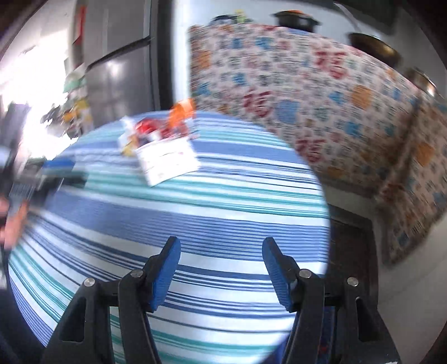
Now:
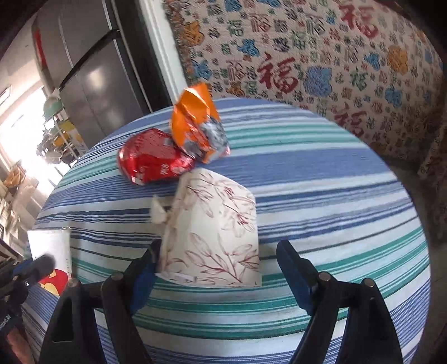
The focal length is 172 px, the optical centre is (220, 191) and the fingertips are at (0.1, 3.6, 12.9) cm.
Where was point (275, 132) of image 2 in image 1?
[229, 134]
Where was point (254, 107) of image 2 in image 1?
[224, 120]
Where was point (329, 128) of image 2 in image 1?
[266, 137]
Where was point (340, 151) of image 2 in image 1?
[264, 148]
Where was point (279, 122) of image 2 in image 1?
[235, 130]
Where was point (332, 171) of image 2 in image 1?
[252, 154]
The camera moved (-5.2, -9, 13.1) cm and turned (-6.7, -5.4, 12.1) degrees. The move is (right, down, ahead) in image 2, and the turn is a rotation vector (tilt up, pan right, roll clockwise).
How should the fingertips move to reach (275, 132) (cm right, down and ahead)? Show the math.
Match in image 1: (229, 134)
Lens distortion: too large to triangulate
Depth ≈ 20.3 cm
Right of the camera ≈ 7.0 cm
Down from the camera ≈ -7.6 cm
From the fingertips = (right, down, depth) - fingertips = (7.0, -7.6, 20.3) - (0.1, 3.6, 12.9) = (6.9, -11.2, 7.4) cm
Between the fingers? no
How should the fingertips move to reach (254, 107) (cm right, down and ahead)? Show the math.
Match in image 1: (224, 120)
Lens distortion: too large to triangulate
Depth ≈ 25.9 cm
Right of the camera ≈ 5.5 cm
Down from the camera ≈ -14.1 cm
From the fingertips = (right, down, depth) - fingertips = (5.5, -14.1, 25.9) - (0.1, 3.6, 12.9) = (5.4, -17.7, 13.0) cm
Between the fingers? no
